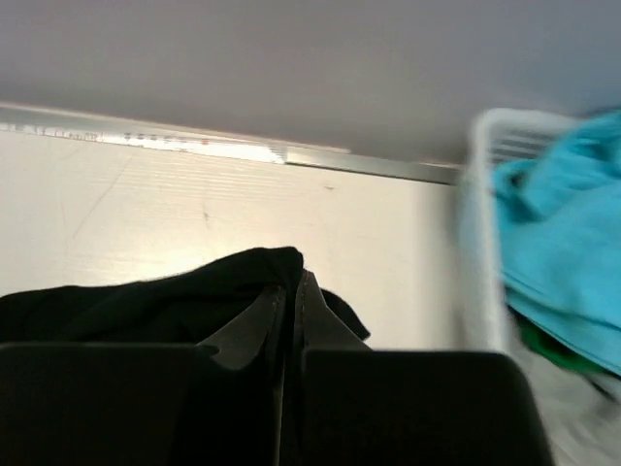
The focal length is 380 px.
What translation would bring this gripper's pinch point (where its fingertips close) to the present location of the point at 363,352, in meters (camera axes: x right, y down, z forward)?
(0.011, -0.006, -0.115)

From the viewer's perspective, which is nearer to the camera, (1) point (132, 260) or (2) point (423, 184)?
(1) point (132, 260)

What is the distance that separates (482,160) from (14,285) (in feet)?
1.393

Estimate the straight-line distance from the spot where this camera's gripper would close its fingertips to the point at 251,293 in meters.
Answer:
0.020

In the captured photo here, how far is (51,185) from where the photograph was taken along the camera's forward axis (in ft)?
1.140

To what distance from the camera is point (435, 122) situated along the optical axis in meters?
0.382

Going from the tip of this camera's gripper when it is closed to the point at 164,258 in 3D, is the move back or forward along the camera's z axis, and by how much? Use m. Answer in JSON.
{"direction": "forward", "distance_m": 0.204}

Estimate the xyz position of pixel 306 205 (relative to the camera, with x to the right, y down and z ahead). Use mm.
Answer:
(-5, -35, 398)

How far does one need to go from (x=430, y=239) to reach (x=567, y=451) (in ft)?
0.748

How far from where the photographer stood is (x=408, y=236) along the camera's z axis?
414mm

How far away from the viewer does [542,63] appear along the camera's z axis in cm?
29.9

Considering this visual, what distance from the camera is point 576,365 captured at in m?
0.355

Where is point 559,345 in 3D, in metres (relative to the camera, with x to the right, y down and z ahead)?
(0.247, 0.106, 0.374)

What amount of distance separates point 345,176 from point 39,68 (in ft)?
0.978

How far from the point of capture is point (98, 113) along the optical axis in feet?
1.252

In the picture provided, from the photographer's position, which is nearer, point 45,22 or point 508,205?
point 45,22

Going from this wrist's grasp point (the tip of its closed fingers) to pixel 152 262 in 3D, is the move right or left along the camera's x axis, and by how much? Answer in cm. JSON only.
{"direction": "left", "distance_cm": 13.9}

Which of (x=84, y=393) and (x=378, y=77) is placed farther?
(x=378, y=77)

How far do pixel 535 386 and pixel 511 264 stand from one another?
0.380ft

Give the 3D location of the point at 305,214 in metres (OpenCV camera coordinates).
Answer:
(-0.006, -0.026, 0.395)

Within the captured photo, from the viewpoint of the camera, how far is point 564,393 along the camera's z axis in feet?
1.141

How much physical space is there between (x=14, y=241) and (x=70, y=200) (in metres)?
0.056

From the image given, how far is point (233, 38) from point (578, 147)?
1.109 ft

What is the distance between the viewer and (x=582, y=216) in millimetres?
345

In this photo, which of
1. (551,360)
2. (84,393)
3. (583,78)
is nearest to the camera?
(84,393)

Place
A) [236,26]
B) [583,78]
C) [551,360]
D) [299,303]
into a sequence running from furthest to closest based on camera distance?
[551,360] → [583,78] → [236,26] → [299,303]

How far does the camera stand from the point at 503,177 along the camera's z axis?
391 mm
